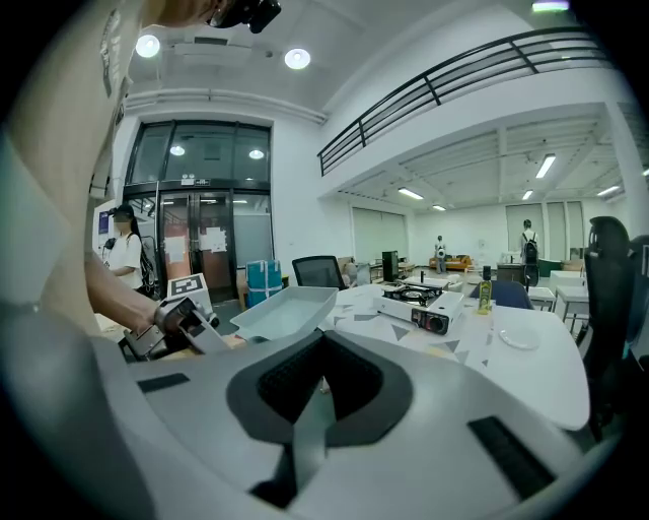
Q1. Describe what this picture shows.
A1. A wide-angle view from a gripper shows a bright white room with a table holding a portable stove, a bottle and a pale tray, with glass doors and a few people in the background.

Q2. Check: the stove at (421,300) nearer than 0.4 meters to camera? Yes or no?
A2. no

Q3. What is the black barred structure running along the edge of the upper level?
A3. A metal railing

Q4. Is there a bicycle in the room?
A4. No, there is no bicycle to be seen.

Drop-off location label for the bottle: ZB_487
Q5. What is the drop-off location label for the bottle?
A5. ZB_487

